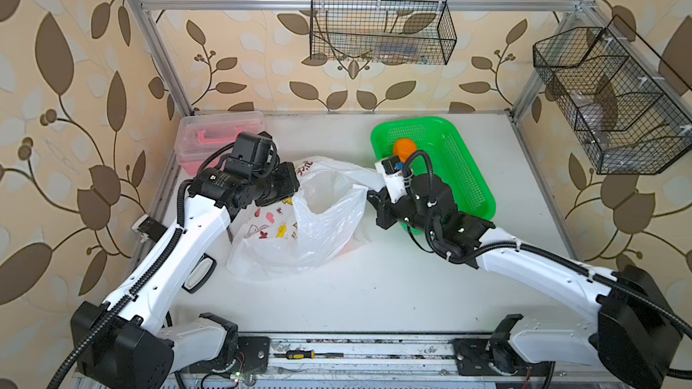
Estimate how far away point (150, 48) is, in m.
1.04
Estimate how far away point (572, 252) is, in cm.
95.3
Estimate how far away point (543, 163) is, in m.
1.14
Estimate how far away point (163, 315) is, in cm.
42.9
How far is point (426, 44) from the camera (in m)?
0.95
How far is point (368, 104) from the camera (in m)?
1.25
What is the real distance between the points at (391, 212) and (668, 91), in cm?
60.5
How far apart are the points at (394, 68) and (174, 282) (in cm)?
90.9
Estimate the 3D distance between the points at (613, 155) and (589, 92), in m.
0.27
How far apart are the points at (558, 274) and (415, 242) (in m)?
0.27
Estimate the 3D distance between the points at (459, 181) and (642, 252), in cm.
42.1
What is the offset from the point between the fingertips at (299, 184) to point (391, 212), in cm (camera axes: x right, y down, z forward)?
19.6, 4.8, -7.8
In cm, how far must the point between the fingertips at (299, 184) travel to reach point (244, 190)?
25.0
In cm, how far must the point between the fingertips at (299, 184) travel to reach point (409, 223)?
25.8
